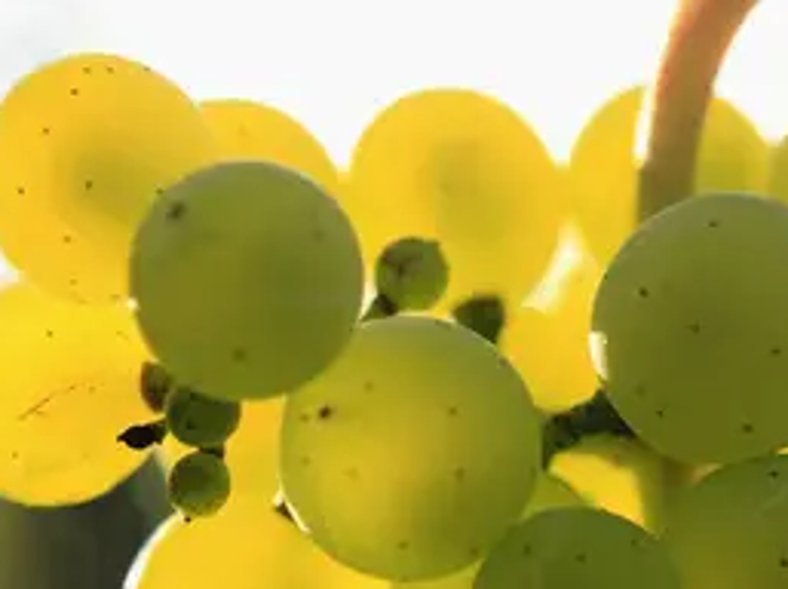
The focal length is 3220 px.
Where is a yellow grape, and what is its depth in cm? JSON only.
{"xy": [84, 170], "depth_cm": 18.2}
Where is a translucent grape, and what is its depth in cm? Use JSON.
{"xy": [728, 326], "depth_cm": 17.0}
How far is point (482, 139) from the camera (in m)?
0.200
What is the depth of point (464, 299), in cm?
19.8
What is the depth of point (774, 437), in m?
0.175
